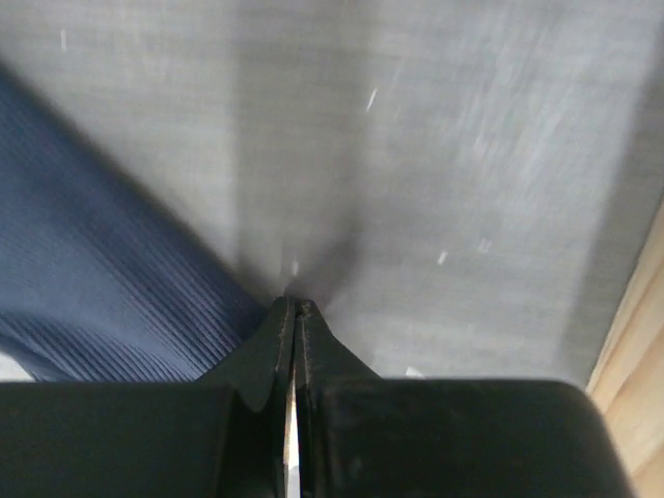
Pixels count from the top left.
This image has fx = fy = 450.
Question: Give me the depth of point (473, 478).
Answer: ~3 centimetres

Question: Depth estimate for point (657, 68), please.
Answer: ~11 centimetres

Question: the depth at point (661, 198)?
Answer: ~12 centimetres

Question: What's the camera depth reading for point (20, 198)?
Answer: ~13 centimetres

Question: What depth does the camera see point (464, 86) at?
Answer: ~11 centimetres

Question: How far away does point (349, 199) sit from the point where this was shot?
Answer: ~13 centimetres

